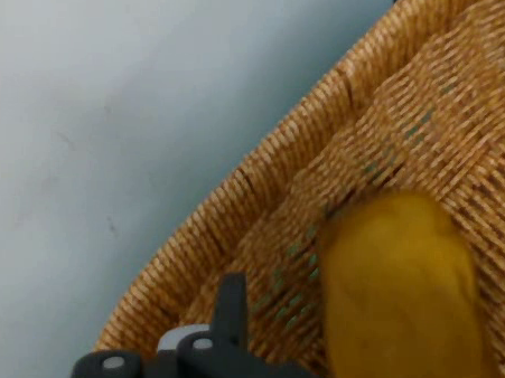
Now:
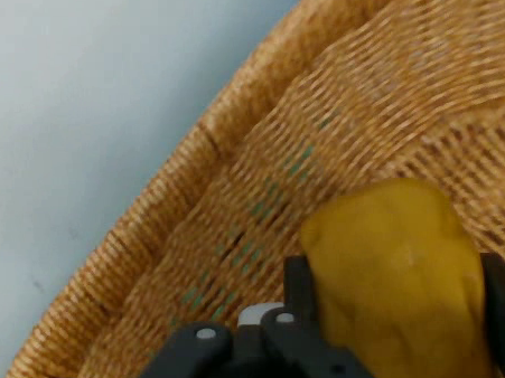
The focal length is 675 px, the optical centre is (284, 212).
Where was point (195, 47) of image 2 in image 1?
[293, 12]
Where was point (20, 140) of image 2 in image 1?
[123, 82]
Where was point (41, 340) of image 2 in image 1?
[162, 268]
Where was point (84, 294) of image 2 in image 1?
[207, 228]
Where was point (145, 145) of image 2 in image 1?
[232, 106]
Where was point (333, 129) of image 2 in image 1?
[456, 95]
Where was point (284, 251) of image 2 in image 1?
hidden
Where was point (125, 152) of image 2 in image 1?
[214, 110]
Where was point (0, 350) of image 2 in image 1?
[73, 292]
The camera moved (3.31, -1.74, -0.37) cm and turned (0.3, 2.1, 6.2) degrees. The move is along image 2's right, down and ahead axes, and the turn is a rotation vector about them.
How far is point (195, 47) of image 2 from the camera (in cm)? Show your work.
Same point in image 1: (293, 12)
Lens distortion: small
With the camera's turn undone = (293, 12) rotated by (-0.3, -2.1, -6.2) degrees = (247, 17)
Shift in x = 247 - 195 = 52 px
Pixels from centre = 247 - 284 = -37 px
Depth = (focal length × move right - pixels from centre × move ahead) / shift = (675 × 3.31 - (-37) × (-0.37)) / 52 = (2234.25 - 13.69) / 52 = 2220.56 / 52 = 42.7 cm
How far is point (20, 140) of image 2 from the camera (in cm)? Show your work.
Same point in image 1: (123, 82)
Lens distortion: small
With the camera's turn undone = (123, 82) rotated by (-0.3, -2.1, -6.2) degrees = (84, 104)
Shift in x = 84 - 20 = 64 px
Pixels from centre = 84 - 284 = -200 px
Depth = (focal length × move right - pixels from centre × move ahead) / shift = (675 × 3.31 - (-200) × (-0.37)) / 64 = (2234.25 - 74) / 64 = 2160.25 / 64 = 33.8 cm
